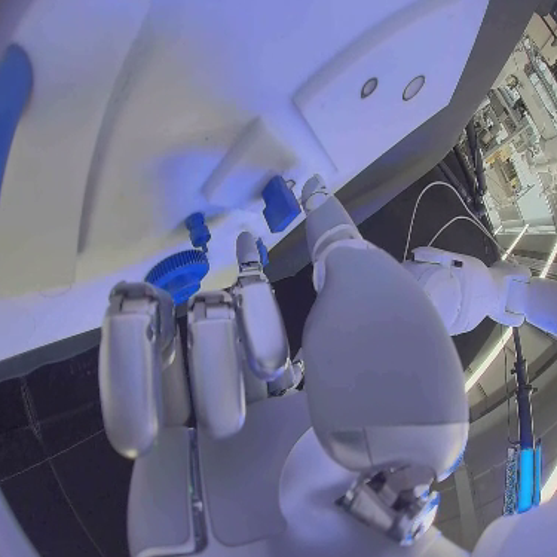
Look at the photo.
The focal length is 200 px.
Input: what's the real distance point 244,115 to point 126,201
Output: The real-world distance between point 244,115 and point 126,201 is approximately 6.7 centimeters.
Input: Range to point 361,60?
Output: Along the camera's viewing axis, point 361,60 is 7.1 centimeters out.
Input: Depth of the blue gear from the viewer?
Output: The camera sees the blue gear at a depth of 16.0 centimeters.
